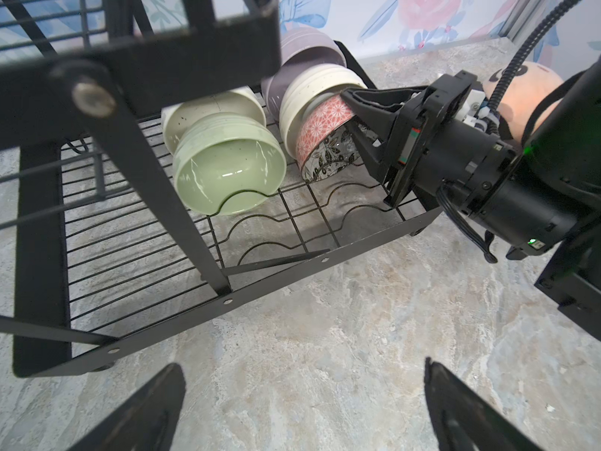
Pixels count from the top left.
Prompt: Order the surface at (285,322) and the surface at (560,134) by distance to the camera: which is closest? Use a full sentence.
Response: Of the surface at (285,322) and the surface at (560,134), the lower depth value goes to the surface at (560,134).

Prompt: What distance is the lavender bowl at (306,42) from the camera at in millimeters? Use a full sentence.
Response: The camera sees the lavender bowl at (306,42) at a depth of 286 mm.

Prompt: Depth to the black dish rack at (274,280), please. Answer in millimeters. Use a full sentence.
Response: The distance from the camera to the black dish rack at (274,280) is 236 mm.

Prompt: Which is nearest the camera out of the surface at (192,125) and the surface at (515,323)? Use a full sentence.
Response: Of the surface at (515,323) and the surface at (192,125), the one nearer the lens is the surface at (192,125).

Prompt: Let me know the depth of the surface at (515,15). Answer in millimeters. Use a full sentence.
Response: Seen from the camera, the surface at (515,15) lies at a depth of 521 mm.

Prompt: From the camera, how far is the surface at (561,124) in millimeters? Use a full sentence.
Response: In camera coordinates, the surface at (561,124) has a depth of 133 mm.

